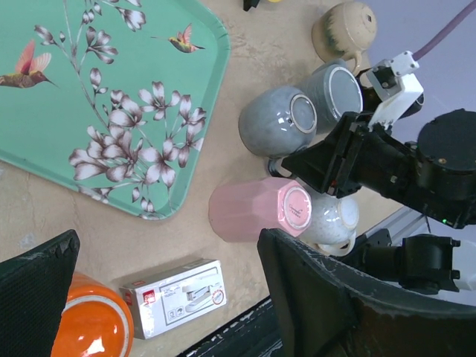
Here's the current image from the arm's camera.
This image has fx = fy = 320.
If the image is split into two equal columns numbered 0 and 1 from the left, which holds the orange mug, column 1 or column 0?
column 0

From which side should air be blown at the orange mug to move it away from the photo's middle, left or right?
right

